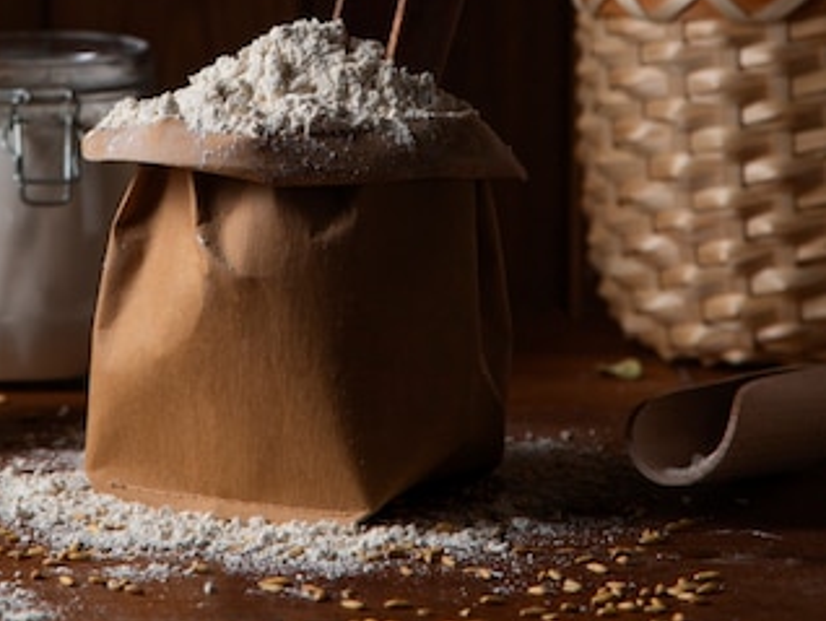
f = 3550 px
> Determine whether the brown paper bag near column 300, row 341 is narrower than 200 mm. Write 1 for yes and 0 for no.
1
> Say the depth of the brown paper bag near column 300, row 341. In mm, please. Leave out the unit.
1196
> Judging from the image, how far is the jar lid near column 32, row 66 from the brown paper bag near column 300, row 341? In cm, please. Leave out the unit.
23.8
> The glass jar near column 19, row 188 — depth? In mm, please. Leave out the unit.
1373
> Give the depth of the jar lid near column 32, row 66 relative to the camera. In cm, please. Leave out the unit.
139.3
